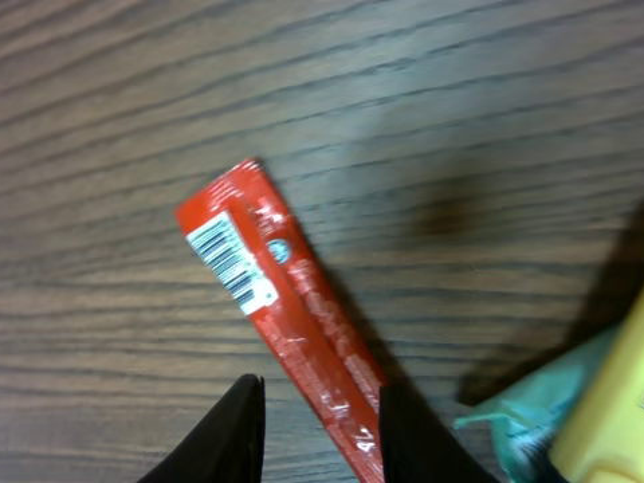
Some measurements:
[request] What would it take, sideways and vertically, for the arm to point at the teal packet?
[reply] Right: 56 millimeters, then down: 24 millimeters
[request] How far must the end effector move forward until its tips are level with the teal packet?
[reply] Approx. 19 millimeters
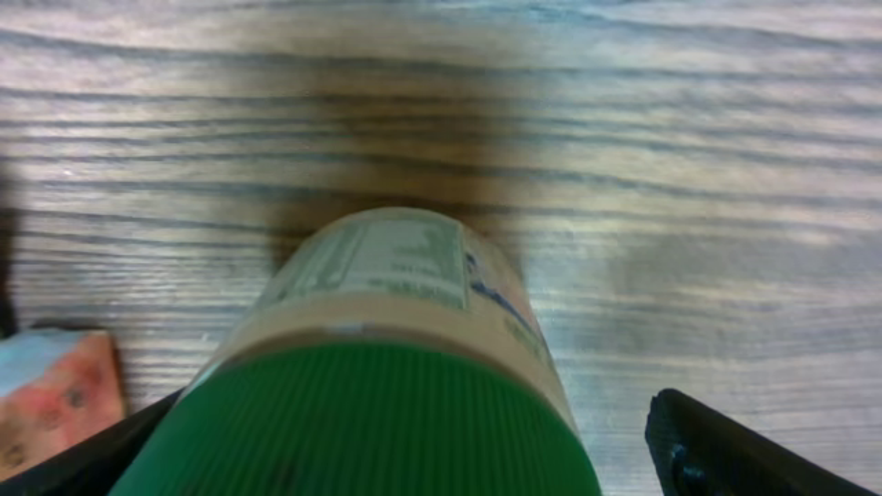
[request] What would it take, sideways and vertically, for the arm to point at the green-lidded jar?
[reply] Left: 7 millimeters, then up: 31 millimeters
